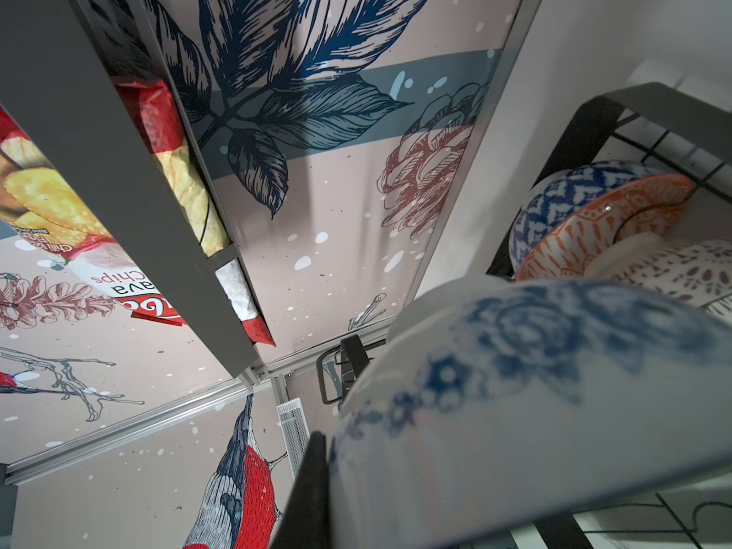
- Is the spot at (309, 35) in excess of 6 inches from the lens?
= yes
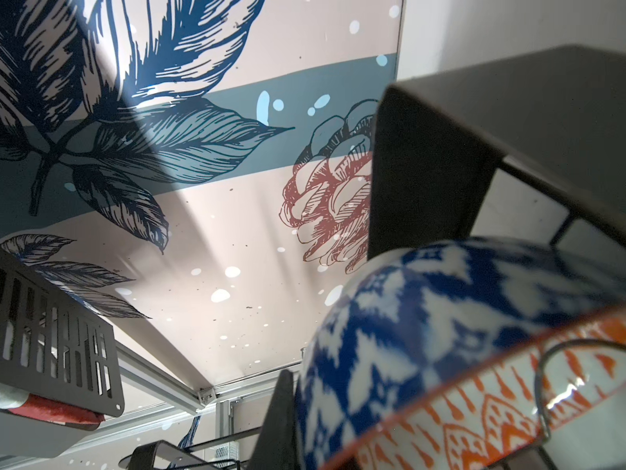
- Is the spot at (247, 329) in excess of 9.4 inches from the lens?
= yes
